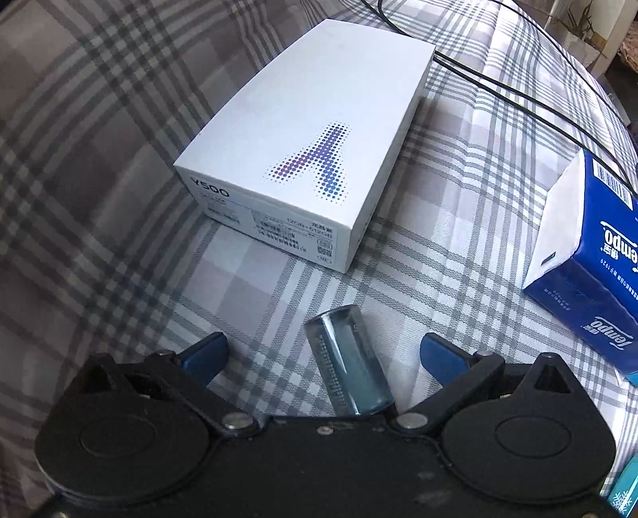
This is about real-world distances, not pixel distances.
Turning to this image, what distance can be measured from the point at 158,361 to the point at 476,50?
388 mm

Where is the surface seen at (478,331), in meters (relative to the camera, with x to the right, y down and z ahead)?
(0.083, 0.038, 0.145)

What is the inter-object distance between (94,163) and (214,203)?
0.068m

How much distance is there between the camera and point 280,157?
0.401 ft

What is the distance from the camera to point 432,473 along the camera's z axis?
4.3 centimetres

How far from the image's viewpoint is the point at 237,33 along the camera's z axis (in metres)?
0.147

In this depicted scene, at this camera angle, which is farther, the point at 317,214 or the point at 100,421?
the point at 317,214

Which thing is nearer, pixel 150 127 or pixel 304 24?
pixel 150 127

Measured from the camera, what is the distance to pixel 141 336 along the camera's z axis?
0.449 feet

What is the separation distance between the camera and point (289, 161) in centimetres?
12.1

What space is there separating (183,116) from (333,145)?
0.089m

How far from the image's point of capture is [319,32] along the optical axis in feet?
0.556

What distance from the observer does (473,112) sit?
209 millimetres

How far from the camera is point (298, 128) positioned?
0.423 ft

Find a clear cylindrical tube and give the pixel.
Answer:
(351, 363)

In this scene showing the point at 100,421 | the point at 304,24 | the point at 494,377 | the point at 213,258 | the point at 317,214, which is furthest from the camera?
the point at 304,24

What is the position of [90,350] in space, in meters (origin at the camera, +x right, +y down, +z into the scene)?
(-0.121, 0.045, 0.113)

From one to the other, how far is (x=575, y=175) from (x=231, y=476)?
8.54 inches
